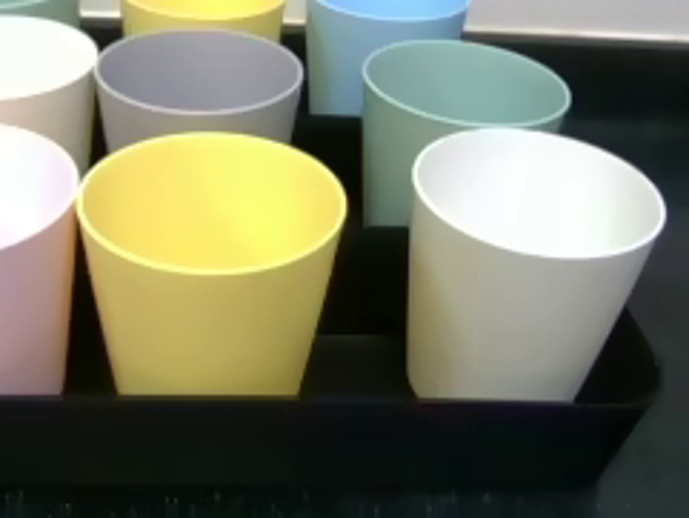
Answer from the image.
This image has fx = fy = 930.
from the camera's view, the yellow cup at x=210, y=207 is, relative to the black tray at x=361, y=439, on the left.
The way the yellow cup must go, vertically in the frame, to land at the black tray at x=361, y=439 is down.
